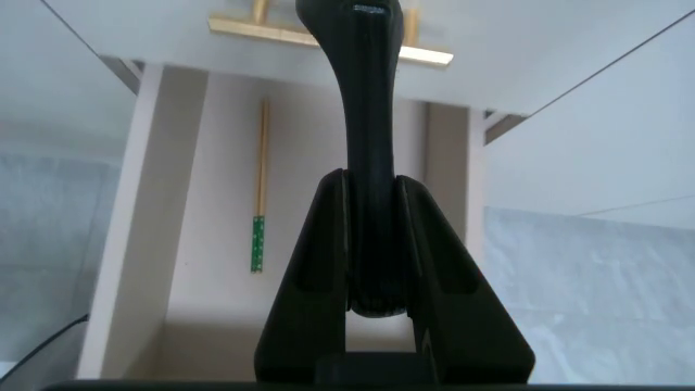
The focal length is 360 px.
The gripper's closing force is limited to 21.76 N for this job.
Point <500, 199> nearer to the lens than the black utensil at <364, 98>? No
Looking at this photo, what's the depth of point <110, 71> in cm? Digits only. 36
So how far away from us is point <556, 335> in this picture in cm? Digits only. 89
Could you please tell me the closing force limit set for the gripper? The gripper's closing force limit is 21.76 N.
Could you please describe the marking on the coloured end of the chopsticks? The coloured end is green with small pale specks on it.
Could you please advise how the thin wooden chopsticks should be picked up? Gently, gripping both together near the middle.
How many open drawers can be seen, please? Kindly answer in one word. One
